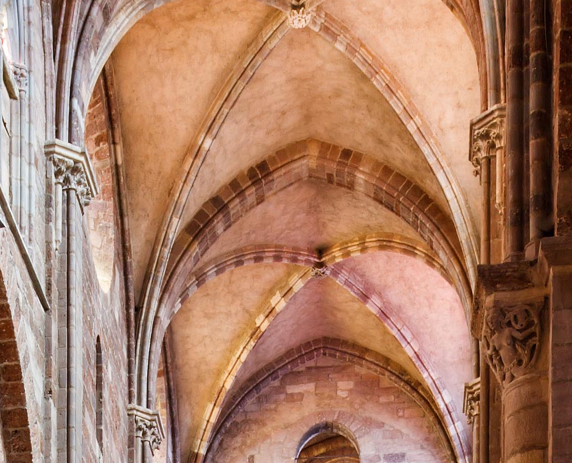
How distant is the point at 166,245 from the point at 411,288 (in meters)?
4.69

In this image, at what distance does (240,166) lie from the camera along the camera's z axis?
1907 centimetres

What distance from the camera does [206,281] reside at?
20040 millimetres

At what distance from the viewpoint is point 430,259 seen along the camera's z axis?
64.4 ft

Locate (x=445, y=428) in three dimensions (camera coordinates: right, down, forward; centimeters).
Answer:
(224, 277, 2235)

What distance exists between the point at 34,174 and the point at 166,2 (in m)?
3.86

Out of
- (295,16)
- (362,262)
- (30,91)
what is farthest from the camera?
(362,262)

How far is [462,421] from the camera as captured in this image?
21781 millimetres

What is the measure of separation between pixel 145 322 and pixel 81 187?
5161mm

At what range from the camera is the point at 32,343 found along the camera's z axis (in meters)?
11.6

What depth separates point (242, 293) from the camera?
71.4 feet

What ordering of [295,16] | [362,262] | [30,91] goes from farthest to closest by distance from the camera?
[362,262]
[295,16]
[30,91]

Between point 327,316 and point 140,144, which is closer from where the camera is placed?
point 140,144

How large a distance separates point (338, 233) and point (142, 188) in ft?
12.5

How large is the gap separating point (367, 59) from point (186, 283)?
394 cm

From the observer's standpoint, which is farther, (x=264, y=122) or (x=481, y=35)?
(x=264, y=122)

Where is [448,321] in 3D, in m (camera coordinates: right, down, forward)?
(2.23, 1.24, 21.91)

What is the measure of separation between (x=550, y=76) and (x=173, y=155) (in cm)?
894

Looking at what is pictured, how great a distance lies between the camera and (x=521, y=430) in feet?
28.4

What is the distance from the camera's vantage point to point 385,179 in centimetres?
1902

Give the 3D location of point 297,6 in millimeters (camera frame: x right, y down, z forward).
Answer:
(126, -2369, 16748)

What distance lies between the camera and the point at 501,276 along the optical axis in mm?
8741
